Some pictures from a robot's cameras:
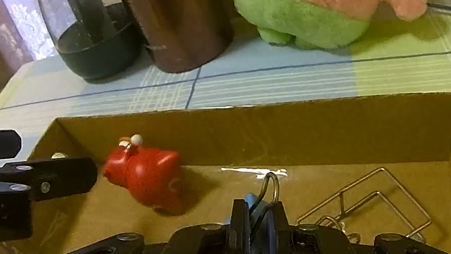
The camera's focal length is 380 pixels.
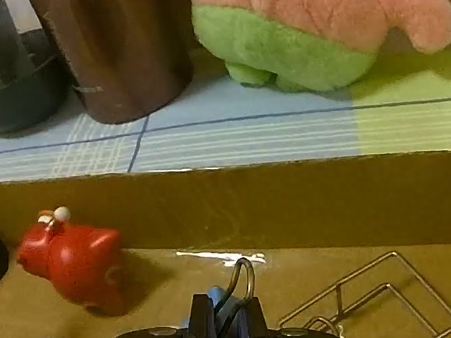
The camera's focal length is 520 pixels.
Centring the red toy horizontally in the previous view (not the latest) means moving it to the right.
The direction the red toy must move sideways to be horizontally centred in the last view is right.
